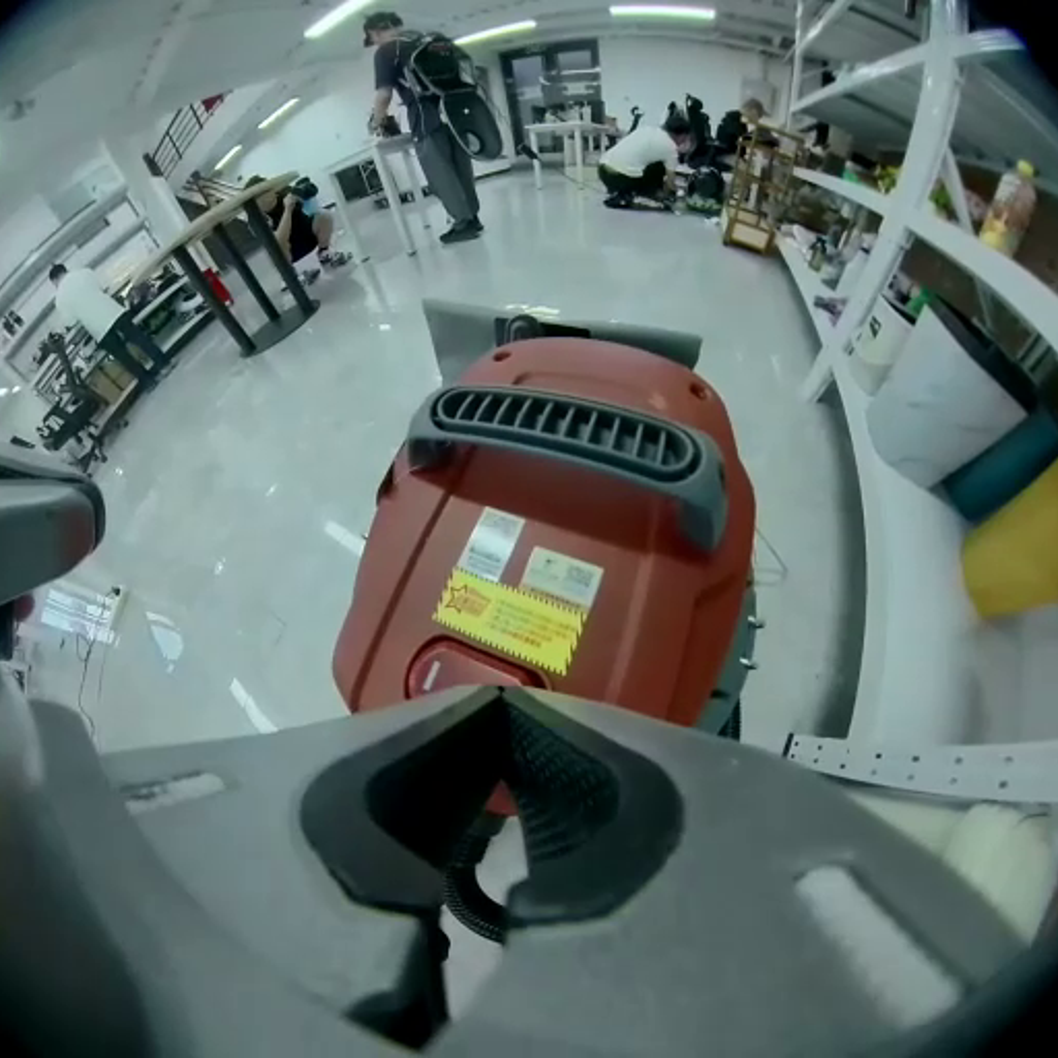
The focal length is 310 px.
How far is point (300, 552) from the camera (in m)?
0.66
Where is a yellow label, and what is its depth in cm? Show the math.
Position in the image: (536, 629)
Endpoints: (442, 593), (577, 644)
Size in pixels = √((577 − 442)² + (644 − 593)²) = 144 px
True size ≈ 6.0 cm
Distance = focal length × true size / size in pixels = 310 × 6.0 / 144 = 12.9 cm
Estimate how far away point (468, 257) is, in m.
1.37
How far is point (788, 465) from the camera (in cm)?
57.1
